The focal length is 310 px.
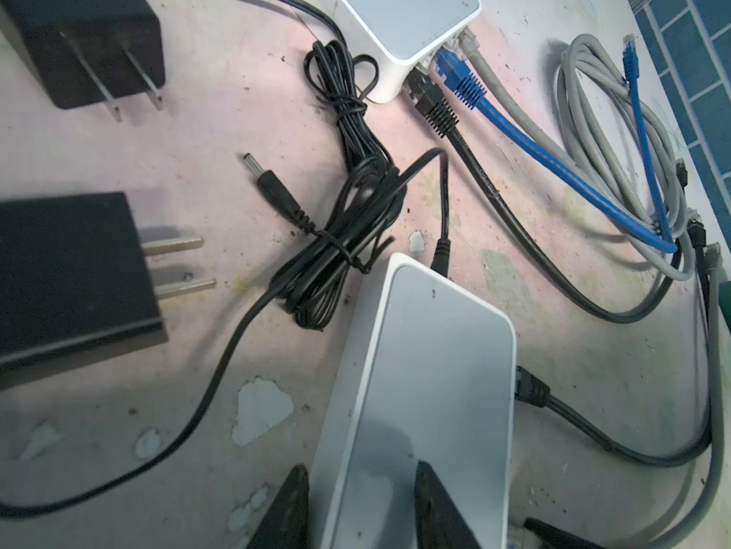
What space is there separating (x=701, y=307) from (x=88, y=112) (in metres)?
0.493

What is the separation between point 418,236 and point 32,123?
0.145 m

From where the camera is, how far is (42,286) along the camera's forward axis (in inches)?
2.56

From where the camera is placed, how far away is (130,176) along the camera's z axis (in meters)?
0.103

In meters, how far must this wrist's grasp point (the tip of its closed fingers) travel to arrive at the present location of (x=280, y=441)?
0.028

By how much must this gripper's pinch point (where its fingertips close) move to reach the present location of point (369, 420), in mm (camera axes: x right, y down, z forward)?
(4, -16, 2)

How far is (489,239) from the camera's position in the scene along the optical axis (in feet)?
0.609

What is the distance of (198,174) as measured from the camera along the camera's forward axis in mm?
114

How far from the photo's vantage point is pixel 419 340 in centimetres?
11.0

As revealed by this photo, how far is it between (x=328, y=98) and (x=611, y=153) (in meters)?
0.235

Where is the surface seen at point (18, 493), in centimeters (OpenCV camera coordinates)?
(-8.5, 4.9, 6.8)

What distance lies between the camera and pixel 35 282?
0.065m

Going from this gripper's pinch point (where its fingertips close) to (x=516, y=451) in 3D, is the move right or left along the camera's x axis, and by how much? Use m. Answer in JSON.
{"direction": "right", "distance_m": 0.077}

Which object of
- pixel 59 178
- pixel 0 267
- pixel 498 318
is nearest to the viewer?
pixel 0 267

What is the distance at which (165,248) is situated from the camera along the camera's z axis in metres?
0.099

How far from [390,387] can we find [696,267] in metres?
0.425

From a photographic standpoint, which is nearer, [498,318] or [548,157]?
[498,318]

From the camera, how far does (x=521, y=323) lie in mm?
177

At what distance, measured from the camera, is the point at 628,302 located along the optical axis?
24.7cm

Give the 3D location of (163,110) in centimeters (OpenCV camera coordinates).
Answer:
(-7.4, -5.6, 11.5)

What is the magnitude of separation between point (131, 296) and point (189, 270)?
0.103 ft

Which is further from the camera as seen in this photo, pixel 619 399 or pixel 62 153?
pixel 619 399

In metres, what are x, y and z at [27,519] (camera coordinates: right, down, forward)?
(-0.082, 0.055, 0.068)

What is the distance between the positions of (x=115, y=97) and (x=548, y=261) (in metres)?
0.219

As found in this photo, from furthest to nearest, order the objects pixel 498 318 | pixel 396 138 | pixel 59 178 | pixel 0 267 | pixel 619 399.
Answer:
pixel 619 399 → pixel 396 138 → pixel 498 318 → pixel 59 178 → pixel 0 267

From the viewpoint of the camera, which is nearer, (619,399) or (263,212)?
(263,212)

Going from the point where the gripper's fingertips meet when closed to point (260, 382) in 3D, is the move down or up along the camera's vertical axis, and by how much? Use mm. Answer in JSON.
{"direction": "up", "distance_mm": 24}
